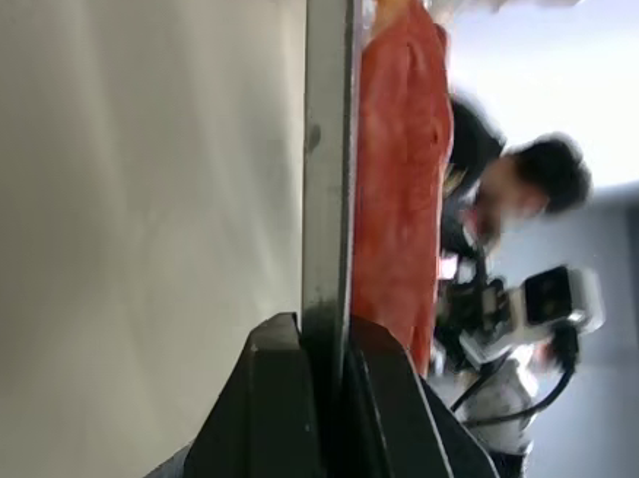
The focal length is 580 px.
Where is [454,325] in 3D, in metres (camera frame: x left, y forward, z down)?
(-0.100, 0.436, 0.065)

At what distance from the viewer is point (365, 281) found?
0.11m

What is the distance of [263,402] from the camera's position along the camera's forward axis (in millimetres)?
65

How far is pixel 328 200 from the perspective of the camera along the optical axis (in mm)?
72

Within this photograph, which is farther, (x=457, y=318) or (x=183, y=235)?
(x=457, y=318)

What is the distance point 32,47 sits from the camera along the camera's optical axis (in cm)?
12.1

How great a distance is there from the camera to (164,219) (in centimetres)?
16.8

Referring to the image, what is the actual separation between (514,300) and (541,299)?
1.9cm

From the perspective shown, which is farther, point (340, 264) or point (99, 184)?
point (99, 184)

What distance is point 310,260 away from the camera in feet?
0.24

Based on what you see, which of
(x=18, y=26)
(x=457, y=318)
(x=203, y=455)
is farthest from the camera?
(x=457, y=318)

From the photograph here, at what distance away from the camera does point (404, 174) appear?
121mm

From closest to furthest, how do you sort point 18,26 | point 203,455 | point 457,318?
point 203,455 → point 18,26 → point 457,318

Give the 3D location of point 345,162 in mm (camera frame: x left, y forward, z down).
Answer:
(-3, 72, -9)

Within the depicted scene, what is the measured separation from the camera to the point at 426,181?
0.405 ft

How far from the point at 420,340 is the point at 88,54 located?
103mm

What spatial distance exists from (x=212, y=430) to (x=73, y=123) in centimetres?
9.6

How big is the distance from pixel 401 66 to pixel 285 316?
2.62 inches

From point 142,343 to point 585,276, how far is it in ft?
1.19

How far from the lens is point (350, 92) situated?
71 millimetres

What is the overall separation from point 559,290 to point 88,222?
0.36 metres

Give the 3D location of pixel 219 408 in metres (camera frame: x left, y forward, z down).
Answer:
(0.012, 0.067, 0.020)

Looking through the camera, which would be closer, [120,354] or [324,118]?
[324,118]
